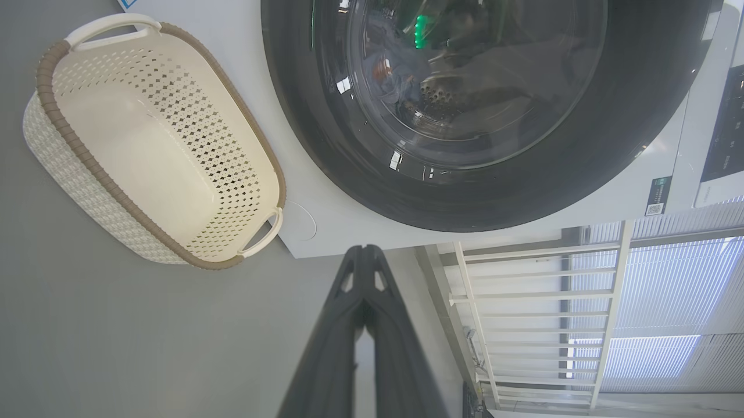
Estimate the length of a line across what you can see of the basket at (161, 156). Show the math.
Physical span ≈ 29.1 cm
Opposite edges: (70, 34), (240, 261)
Span in the image = √((240 − 70)² + (261 − 34)²) = 284 px
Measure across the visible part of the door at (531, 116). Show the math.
Physical span ≈ 44.4 cm
Opposite edges: (285, 116), (671, 116)
Span in the image = 671 − 285 = 386 px
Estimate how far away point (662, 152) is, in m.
0.334
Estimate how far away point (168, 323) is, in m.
0.397
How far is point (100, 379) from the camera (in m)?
0.311
